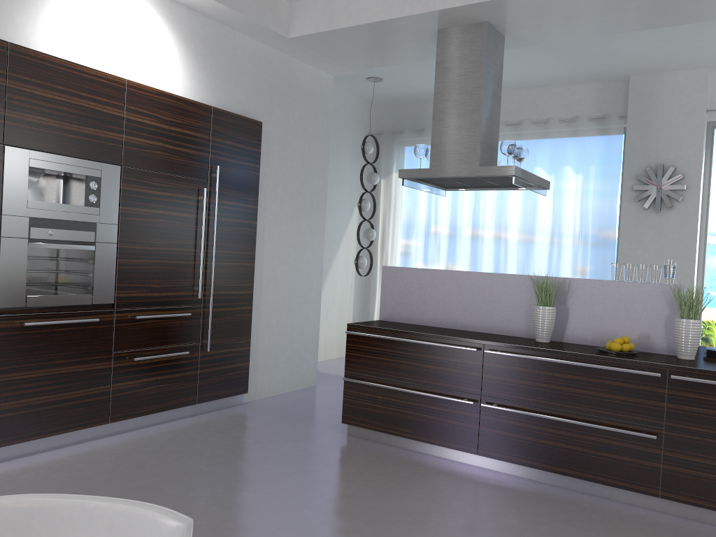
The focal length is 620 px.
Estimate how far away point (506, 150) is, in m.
4.739
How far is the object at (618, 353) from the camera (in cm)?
389.8
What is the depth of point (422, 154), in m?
5.104
